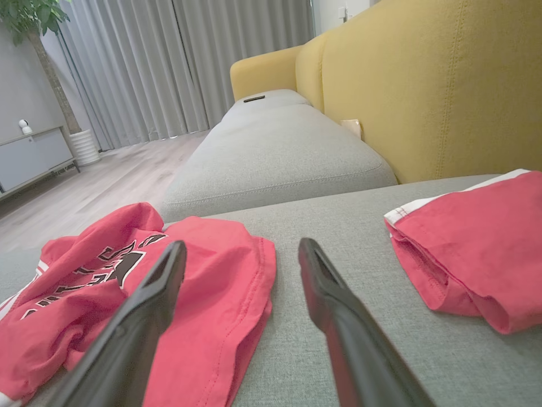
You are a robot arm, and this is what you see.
Could you work out the distance between the point at (43, 126) and the garment at (193, 294)? Measure in feet. Format: JSON
Answer:
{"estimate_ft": 12}
Could you work out the distance between the point at (61, 108) and the point at (305, 256)? Measure in feet. Format: JSON
Answer:
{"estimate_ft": 12}
Could you work out the distance between the point at (144, 70) and the point at (392, 165)? Measure in feet. Format: JSON
Answer:
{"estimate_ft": 12}
Could you work out the distance between the point at (152, 315) and the point at (139, 78)? Measure in feet. Format: JSON
Answer:
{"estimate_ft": 13}
Which one is deeper in the image, the point at (144, 70) or the point at (392, 165)? Format: JSON
Answer:
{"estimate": "point at (144, 70)"}
How far away from the viewer does the point at (61, 108) sit? Measure in feet. Format: JSON
Answer:
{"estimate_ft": 9}
